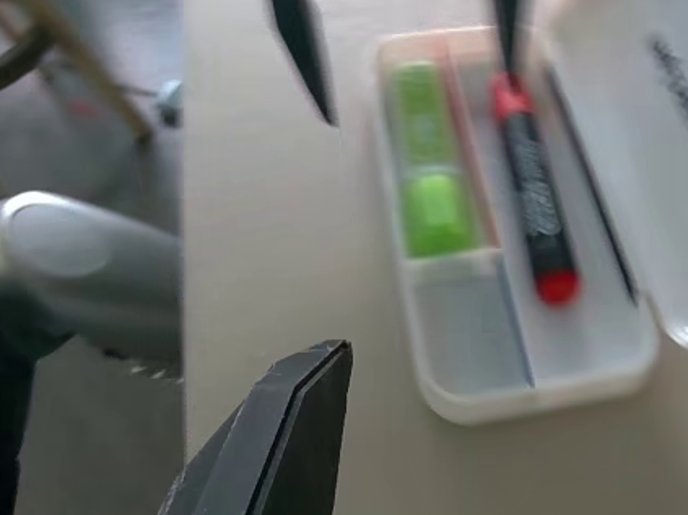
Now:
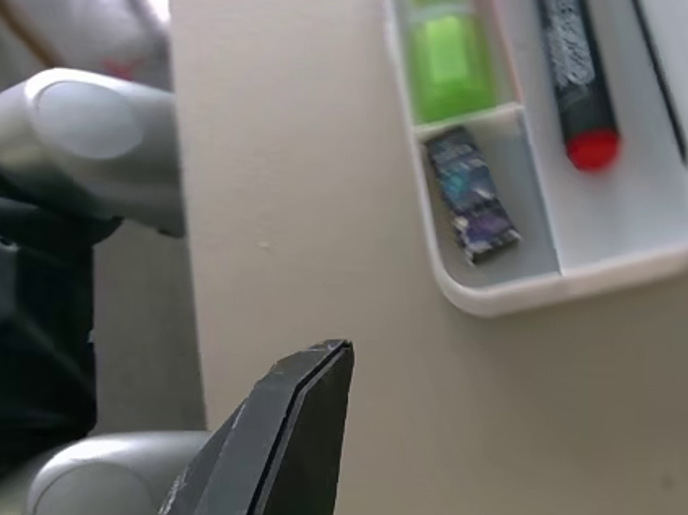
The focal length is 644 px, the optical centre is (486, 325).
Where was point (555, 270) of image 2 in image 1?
[528, 382]
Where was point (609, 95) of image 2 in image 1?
[571, 245]
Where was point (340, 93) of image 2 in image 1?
[338, 228]
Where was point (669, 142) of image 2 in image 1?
[619, 286]
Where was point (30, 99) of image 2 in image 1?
[5, 218]
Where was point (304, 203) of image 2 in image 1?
[300, 318]
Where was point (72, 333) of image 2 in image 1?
[4, 445]
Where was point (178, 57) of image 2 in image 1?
[189, 187]
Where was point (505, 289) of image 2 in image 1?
[486, 398]
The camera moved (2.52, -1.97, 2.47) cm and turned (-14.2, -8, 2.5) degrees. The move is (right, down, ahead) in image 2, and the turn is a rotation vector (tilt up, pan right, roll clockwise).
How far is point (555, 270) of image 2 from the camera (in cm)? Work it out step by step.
In image 1: (528, 382)
Lens distortion: small
Without the rotation = (528, 382) rotated by (14.2, 8, -2.5) degrees = (620, 217)
Parallax in x = 620 - 555 = 65 px
Pixels from centre = 620 - 486 = 134 px
Depth = (focal length * move right - pixels from centre * move ahead) / parallax = (644 * 2.52 - 134 * 2.47) / 65 = (1622.88 - 330.98) / 65 = 1291.9 / 65 = 19.9 cm
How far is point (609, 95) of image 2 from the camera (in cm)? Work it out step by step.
In image 1: (571, 245)
Lens distortion: small
Without the rotation = (571, 245) rotated by (14.2, 8, -2.5) degrees = (667, 63)
Parallax in x = 667 - 609 = 58 px
Pixels from centre = 667 - 486 = 181 px
Depth = (focal length * move right - pixels from centre * move ahead) / parallax = (644 * 2.52 - 181 * 2.47) / 58 = (1622.88 - 447.07) / 58 = 1175.81 / 58 = 20.3 cm
